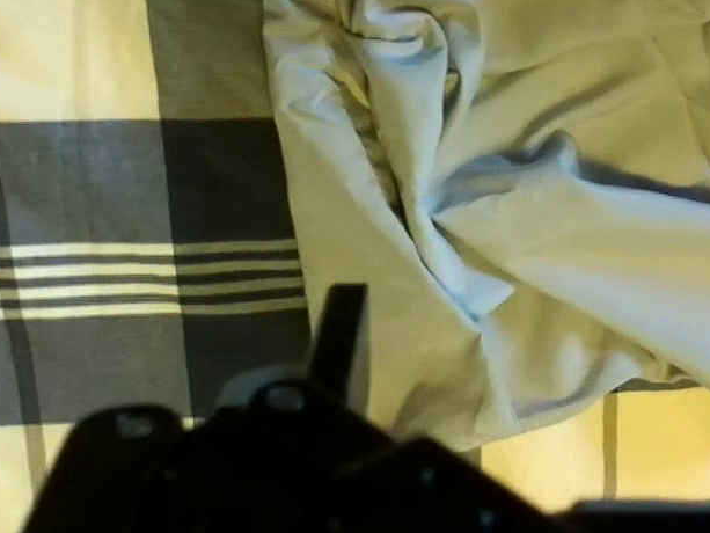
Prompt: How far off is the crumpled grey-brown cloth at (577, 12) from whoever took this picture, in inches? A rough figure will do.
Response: Approximately 15 in.

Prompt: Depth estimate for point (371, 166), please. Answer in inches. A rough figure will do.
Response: About 15 in.

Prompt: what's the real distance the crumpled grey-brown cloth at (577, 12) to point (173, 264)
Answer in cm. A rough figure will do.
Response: It comes to 23 cm.

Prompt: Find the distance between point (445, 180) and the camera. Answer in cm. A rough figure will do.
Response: I'd estimate 41 cm.

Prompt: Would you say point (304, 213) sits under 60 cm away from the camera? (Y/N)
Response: Y

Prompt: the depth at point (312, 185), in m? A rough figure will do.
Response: Maybe 0.39 m.

